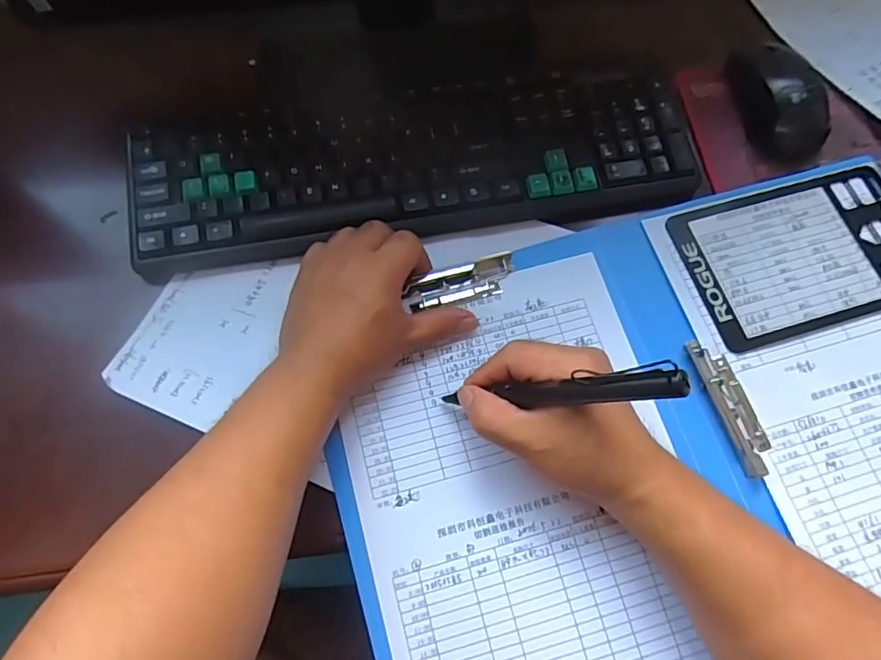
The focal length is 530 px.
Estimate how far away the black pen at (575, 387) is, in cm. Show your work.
Opposite edges: (488, 391), (688, 375)
Real span parallel to the image plane ≈ 11.1 cm
Apparent span = √((688 - 488)² + (391 - 375)²) = 201 px
Depth = focal length · real span / apparent span = 530 · 11.1 / 201 = 29.3 cm
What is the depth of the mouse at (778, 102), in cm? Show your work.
Opposite edges: (763, 44), (804, 160)
Real span parallel to the image plane ≈ 10.3 cm
Apparent span = √((804 - 763)² + (160 - 44)²) = 123 px
Depth = focal length · real span / apparent span = 530 · 10.3 / 123 = 44.4 cm
